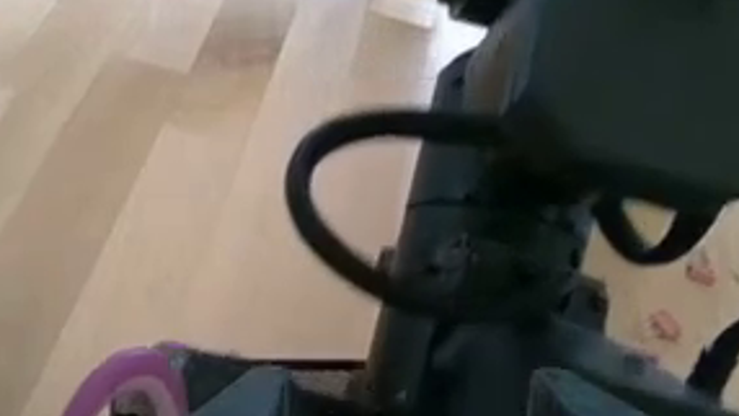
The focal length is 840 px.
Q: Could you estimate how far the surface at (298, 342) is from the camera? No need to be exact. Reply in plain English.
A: The depth at the surface at (298, 342) is 15 inches.
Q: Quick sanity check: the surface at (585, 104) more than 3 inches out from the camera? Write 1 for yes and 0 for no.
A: 1
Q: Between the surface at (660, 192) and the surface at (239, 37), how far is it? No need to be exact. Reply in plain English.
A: The real-world distance between the surface at (239, 37) and the surface at (660, 192) is approximately 16 inches.
